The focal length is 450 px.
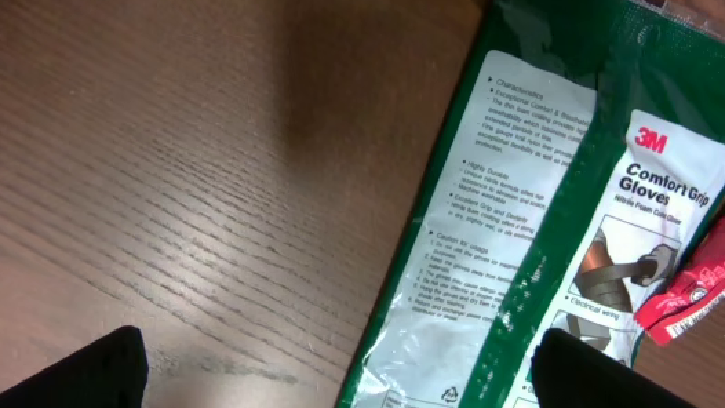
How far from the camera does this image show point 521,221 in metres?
0.198

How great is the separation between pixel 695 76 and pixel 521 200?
0.094 metres

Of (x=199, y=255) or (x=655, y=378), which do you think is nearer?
(x=199, y=255)

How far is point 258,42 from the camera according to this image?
0.181 m

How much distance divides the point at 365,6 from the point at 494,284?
13.3 centimetres

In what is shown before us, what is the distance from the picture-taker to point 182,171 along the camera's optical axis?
7.46 inches

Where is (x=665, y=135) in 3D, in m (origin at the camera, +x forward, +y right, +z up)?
(0.200, 0.131, 0.030)

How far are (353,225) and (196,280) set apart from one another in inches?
3.00

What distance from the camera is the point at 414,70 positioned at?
7.51 inches

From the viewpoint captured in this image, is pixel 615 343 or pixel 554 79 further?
pixel 615 343

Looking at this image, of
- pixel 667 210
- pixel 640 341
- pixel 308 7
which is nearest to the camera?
pixel 308 7

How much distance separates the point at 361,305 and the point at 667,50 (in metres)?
0.174

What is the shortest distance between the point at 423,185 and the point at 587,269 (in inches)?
3.24

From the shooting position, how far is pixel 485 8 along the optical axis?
0.188 meters

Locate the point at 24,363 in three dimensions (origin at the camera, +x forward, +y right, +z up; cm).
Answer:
(20.1, -15.9, -7.5)

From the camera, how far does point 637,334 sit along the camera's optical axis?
0.728ft

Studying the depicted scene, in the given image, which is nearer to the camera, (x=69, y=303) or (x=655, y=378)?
(x=69, y=303)

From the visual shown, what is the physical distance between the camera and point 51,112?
0.583ft

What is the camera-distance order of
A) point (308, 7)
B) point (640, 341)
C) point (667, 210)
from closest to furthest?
point (308, 7)
point (667, 210)
point (640, 341)

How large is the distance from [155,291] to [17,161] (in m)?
0.080

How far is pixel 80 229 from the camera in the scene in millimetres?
190

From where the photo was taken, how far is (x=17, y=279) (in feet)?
0.630

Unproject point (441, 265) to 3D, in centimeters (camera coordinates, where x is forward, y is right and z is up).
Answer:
(20.1, 3.5, -2.7)
